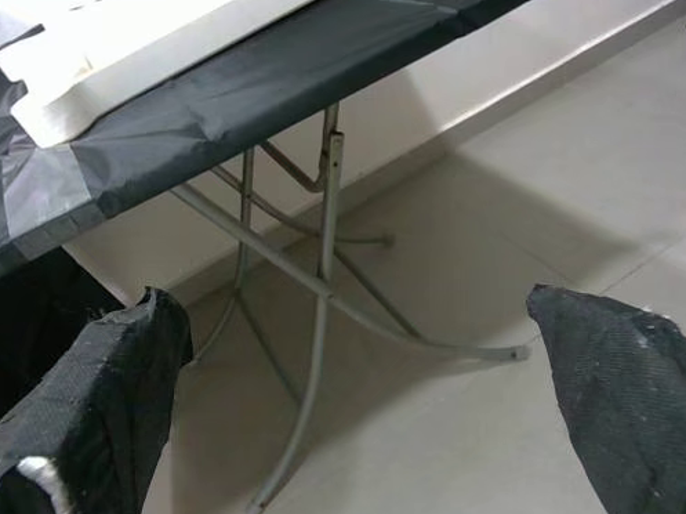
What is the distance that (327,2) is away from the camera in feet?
1.877

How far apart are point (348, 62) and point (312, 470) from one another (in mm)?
842

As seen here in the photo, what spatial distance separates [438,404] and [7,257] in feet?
2.842

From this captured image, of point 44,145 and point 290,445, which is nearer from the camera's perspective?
point 44,145

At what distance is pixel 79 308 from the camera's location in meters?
1.056

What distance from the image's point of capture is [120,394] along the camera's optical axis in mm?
73

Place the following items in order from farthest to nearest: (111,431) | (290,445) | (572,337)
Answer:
(290,445), (572,337), (111,431)

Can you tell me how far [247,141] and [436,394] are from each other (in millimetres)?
816

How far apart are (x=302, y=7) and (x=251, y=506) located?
84.6 cm

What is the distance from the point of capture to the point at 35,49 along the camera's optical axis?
2.261 feet

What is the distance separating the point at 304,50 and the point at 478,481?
0.766 m

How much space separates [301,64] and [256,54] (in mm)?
81

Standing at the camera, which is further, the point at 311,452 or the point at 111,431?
the point at 311,452

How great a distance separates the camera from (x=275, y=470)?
1004 millimetres

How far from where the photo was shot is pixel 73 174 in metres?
0.416

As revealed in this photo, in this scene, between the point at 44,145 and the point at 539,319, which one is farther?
the point at 44,145

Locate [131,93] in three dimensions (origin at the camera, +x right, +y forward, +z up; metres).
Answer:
(-0.200, 0.524, 0.154)

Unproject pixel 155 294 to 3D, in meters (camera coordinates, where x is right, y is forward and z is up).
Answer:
(-0.035, 0.105, -0.007)

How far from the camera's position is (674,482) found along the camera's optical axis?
0.226 ft

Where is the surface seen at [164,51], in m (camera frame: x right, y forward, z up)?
(-0.169, 0.526, 0.194)

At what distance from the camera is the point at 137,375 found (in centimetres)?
7.9

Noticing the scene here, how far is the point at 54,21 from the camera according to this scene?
750 millimetres

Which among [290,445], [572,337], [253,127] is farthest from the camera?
[290,445]
